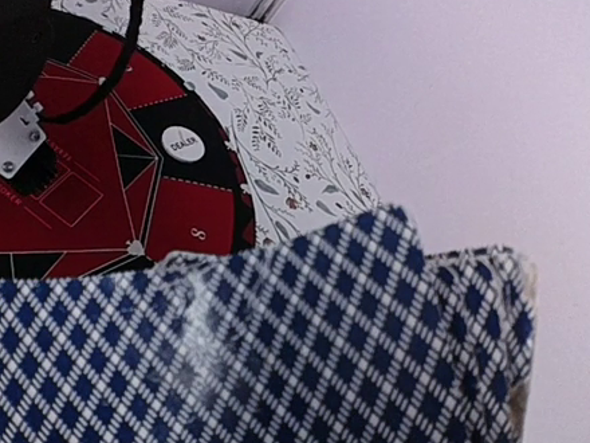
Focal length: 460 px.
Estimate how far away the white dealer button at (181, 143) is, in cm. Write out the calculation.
True size ≈ 4.7 cm
Edges: (163, 131), (201, 157)
Size in pixels = sqrt((201 - 163)^2 + (157 - 131)^2) = 46 px
Distance = focal length * true size / size in pixels = 460 * 4.7 / 46 = 47.0 cm
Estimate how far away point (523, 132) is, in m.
0.447
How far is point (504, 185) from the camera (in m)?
0.474
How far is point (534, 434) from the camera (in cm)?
45.9
